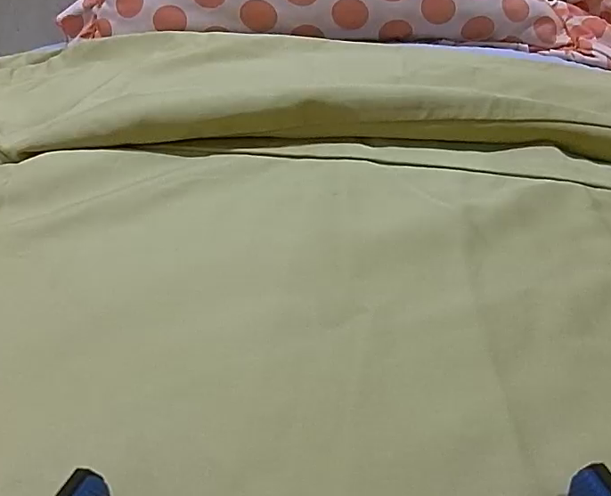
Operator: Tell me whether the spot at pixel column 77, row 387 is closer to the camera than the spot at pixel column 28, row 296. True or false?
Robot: true
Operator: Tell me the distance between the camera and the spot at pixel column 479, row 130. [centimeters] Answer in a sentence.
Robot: The camera sees the spot at pixel column 479, row 130 at a depth of 24.7 centimeters.
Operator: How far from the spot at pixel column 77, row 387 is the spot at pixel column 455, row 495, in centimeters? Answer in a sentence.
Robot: The spot at pixel column 455, row 495 and the spot at pixel column 77, row 387 sit about 10.2 centimeters from each other.
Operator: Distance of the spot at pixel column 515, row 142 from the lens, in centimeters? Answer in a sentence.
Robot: The camera is separated from the spot at pixel column 515, row 142 by 25.1 centimeters.
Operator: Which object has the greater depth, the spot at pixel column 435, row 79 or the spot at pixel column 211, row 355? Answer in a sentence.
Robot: Of the spot at pixel column 435, row 79 and the spot at pixel column 211, row 355, the more remote from the camera is the spot at pixel column 435, row 79.
